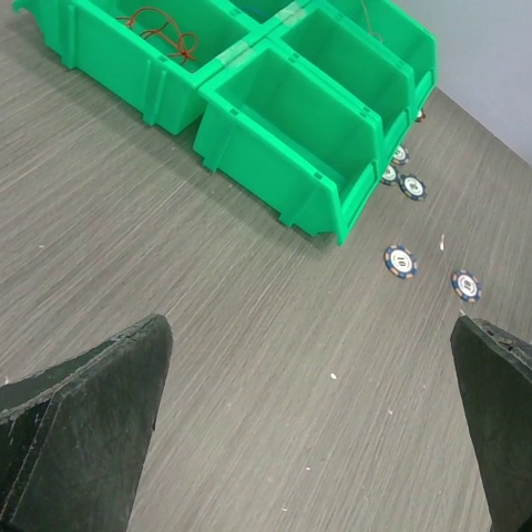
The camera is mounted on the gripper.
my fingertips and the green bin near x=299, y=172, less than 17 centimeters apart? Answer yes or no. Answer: no
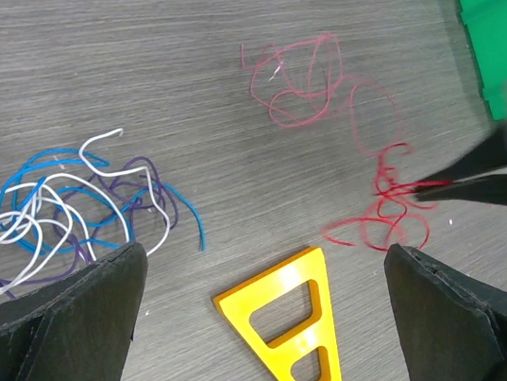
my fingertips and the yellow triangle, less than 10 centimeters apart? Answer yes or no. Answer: no
